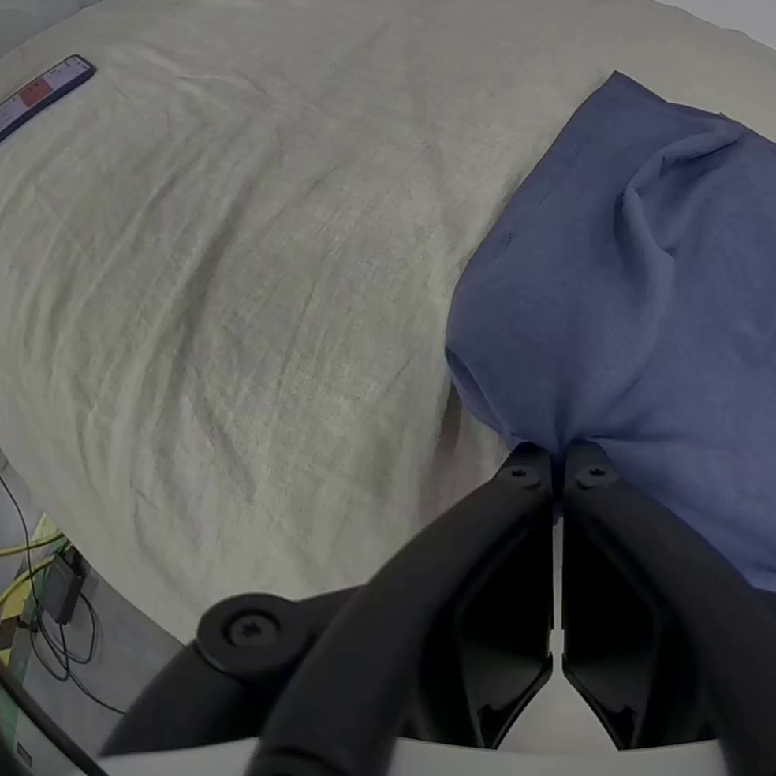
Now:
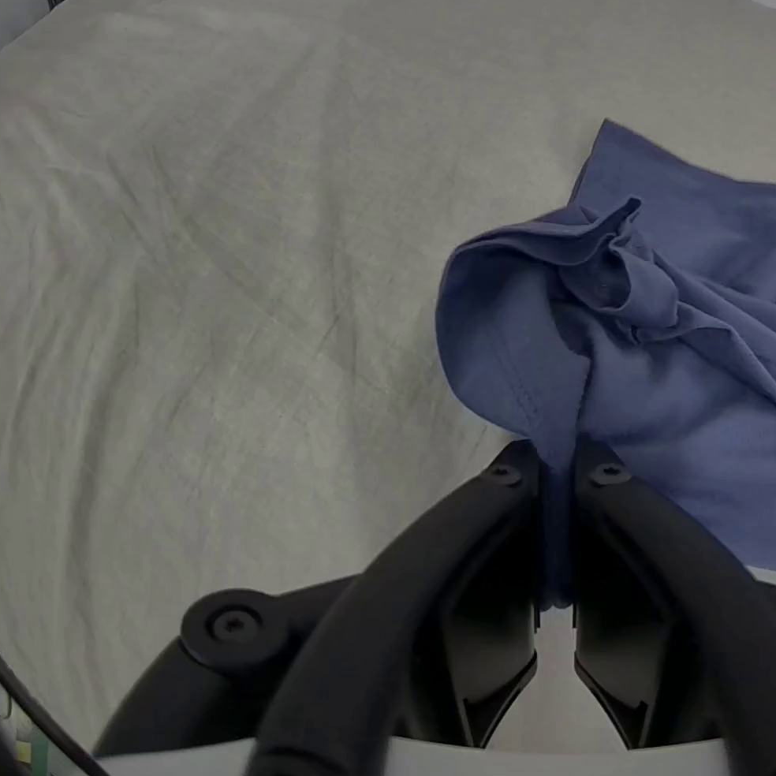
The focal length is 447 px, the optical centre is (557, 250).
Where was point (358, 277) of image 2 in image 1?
[440, 132]
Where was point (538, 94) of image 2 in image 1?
[543, 60]
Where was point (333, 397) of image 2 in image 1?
[428, 182]
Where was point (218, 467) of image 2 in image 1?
[345, 215]
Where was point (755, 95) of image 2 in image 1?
[699, 77]
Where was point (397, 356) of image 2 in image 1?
[468, 167]
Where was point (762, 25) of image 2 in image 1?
[714, 38]
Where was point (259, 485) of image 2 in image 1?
[375, 223]
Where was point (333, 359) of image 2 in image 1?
[427, 166]
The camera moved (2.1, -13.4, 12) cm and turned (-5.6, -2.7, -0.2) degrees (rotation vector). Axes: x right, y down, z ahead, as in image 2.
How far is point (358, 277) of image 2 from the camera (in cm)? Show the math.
In image 1: (440, 132)
Lens distortion: too large to triangulate
Depth by eye ≈ 19.7 cm
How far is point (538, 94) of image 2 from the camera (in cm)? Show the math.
In image 1: (543, 60)
Lens distortion: too large to triangulate
Depth by eye ≈ 30.9 cm
